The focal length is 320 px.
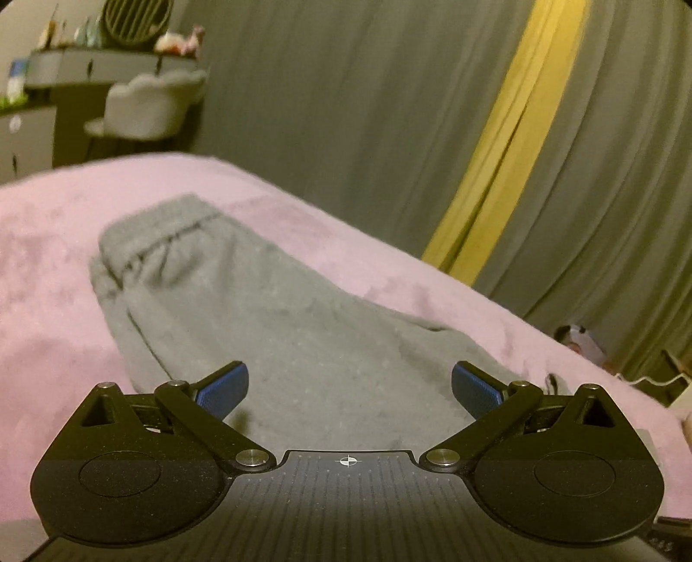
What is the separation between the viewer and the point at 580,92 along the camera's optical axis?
0.766 m

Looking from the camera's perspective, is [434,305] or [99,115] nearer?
[434,305]

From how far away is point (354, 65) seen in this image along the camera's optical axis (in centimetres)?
98.8

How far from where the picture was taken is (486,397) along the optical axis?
0.336 feet

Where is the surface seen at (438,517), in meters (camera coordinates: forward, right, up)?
(0.044, 0.016, -0.040)

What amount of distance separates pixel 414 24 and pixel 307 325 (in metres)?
1.169

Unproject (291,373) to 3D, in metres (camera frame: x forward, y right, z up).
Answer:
(0.236, -0.043, -0.066)

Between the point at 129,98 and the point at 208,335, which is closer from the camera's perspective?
the point at 208,335

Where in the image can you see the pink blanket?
(52,260)

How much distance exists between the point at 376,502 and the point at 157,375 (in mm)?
179

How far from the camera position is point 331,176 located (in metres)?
1.183

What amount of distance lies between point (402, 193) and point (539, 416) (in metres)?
1.118

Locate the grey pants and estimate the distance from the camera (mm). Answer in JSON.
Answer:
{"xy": [302, 336], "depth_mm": 268}

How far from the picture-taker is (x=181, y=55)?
44.65 inches

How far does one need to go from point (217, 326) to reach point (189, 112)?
1.515m

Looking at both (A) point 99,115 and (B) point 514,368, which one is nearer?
(B) point 514,368

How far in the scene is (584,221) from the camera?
36.78 inches

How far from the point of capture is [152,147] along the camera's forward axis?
3.855 ft

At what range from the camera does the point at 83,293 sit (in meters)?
0.210
